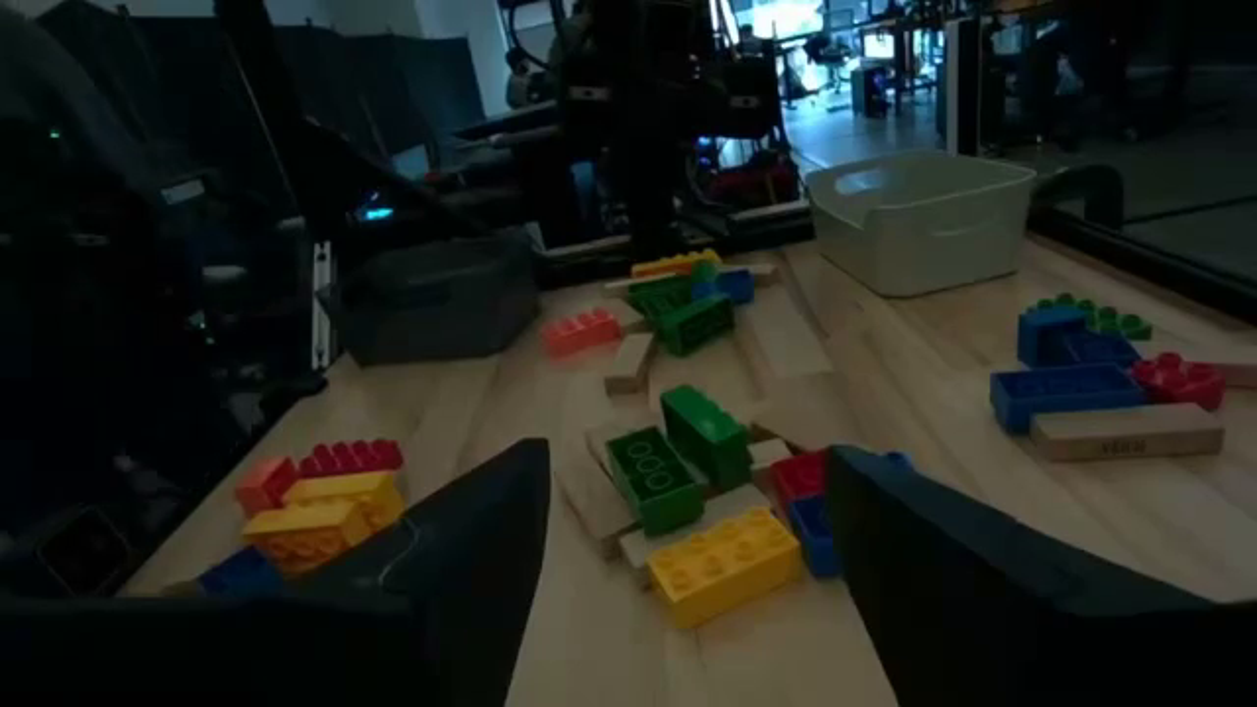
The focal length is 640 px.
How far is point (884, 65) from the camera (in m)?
4.066
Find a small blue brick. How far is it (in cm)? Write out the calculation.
Pixel: (810, 519)
Edge pixels: (804, 497), (823, 576)
Size in the image = sqrt((823 - 804)^2 + (576 - 497)^2) = 81 px
Physical size: about 3.6 cm
Distance from the camera = focal length * physical size / size in the image = 640 * 3.6 / 81 = 28.4 cm
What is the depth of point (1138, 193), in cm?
309.2
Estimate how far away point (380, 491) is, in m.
0.375
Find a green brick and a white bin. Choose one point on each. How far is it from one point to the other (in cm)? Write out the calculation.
Green brick: pixel (660, 489), depth: about 30.9 cm
White bin: pixel (918, 213), depth: about 50.2 cm
Gap in the image plane: about 27.6 cm
Depth gap = 50.2 - 30.9 = 19.3 cm
Total distance = sqrt(gap in the image plane^2 + depth gap^2) = sqrt(27.6^2 + 19.3^2) = 33.7 cm
